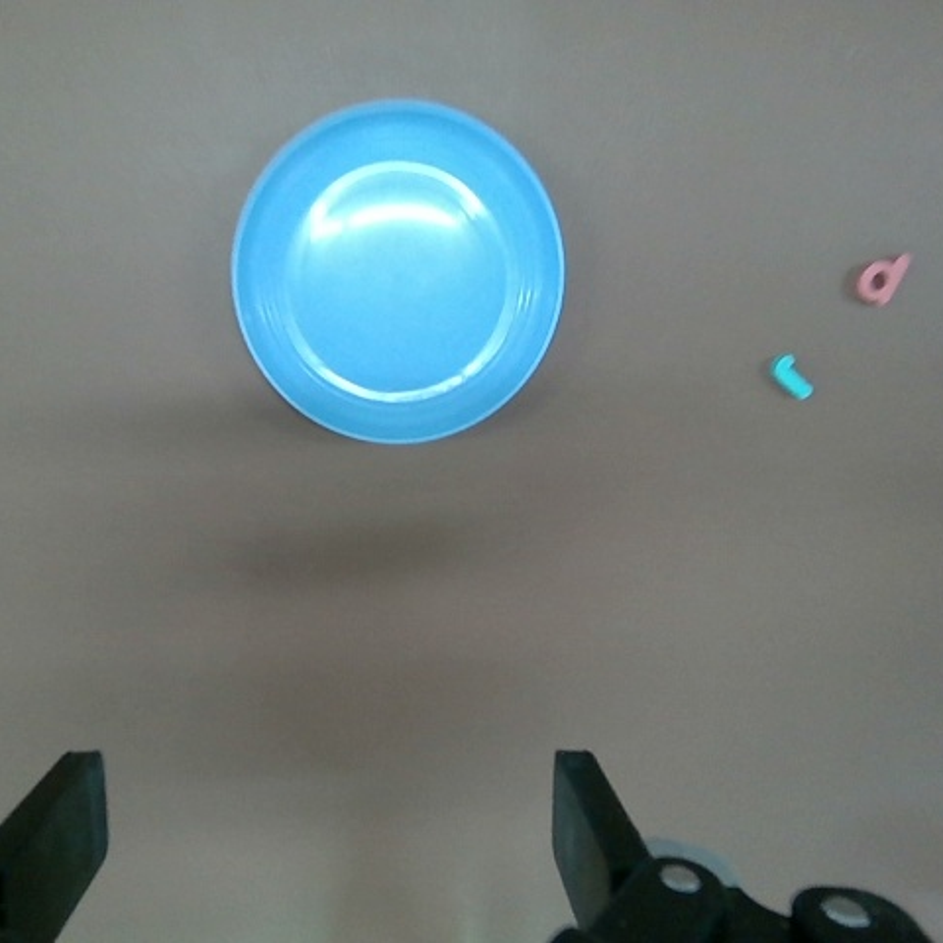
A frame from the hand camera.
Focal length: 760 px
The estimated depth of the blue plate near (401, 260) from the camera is 46 centimeters.
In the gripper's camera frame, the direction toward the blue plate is up.
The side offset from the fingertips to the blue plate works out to 2 centimeters to the right.
